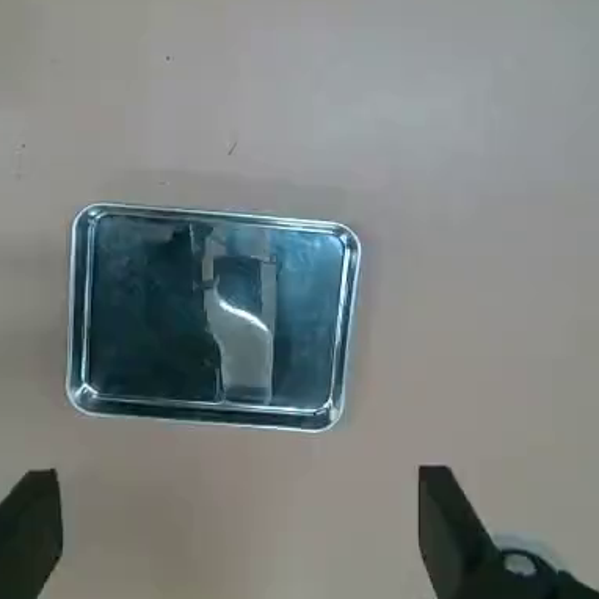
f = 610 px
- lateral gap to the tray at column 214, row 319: left: 5.4 cm
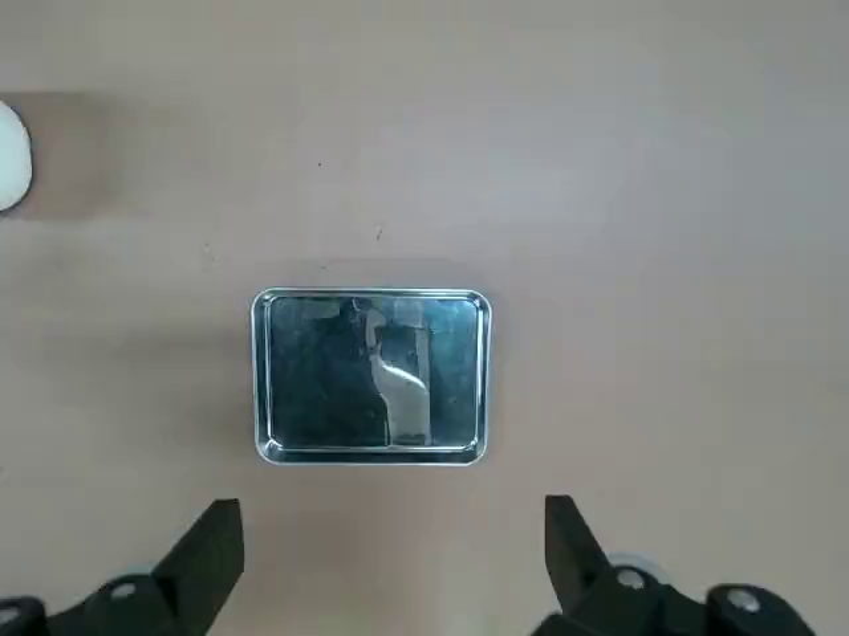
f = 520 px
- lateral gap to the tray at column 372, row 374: left: 5.5 cm
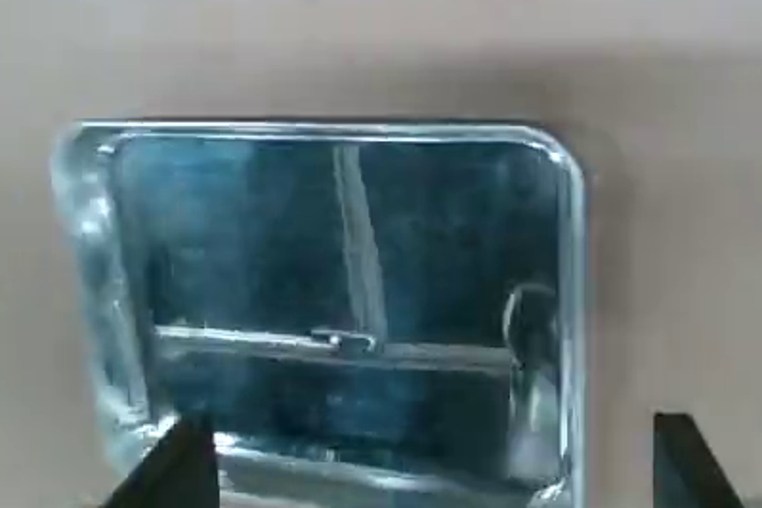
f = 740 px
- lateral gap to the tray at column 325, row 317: left: 7.2 cm
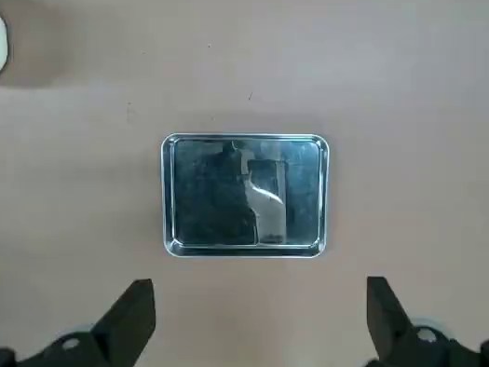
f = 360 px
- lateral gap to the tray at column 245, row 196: left: 5.5 cm
